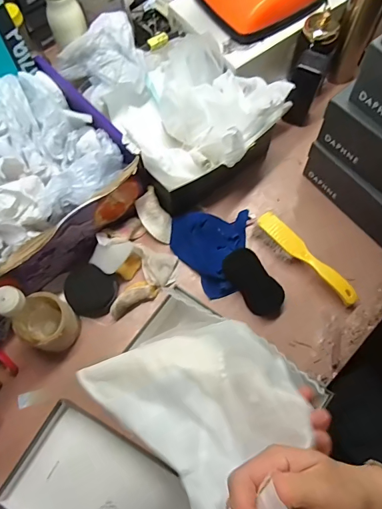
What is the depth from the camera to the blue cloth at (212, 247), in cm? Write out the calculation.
Edge pixels: (209, 213), (209, 299)
Actual span across the view ≈ 16.0 cm
Apparent span = 299 - 213 = 86 px
Focal length ≈ 370 px
Depth = focal length · actual span / apparent span = 370 · 16.0 / 86 = 68.8 cm
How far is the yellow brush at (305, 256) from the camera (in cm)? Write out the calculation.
Edge pixels: (260, 215), (356, 304)
Actual span across the view ≈ 23.9 cm
Apparent span = √((356 - 260)² + (304 - 215)²) = 131 px
Depth = focal length · actual span / apparent span = 370 · 23.9 / 131 = 67.5 cm
